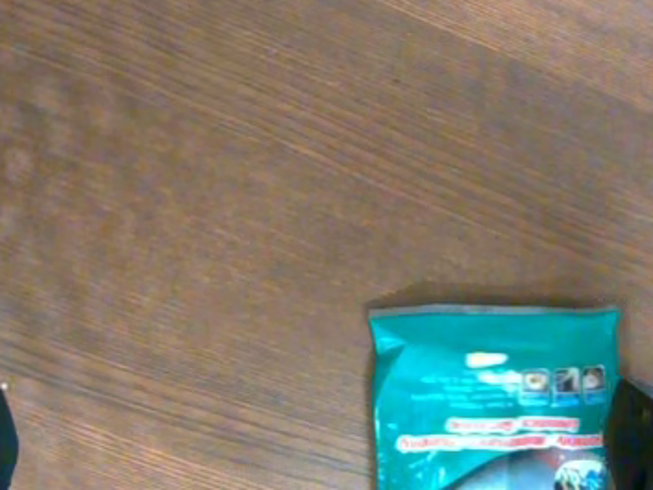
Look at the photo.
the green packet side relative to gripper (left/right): right
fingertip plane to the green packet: 0.18 m
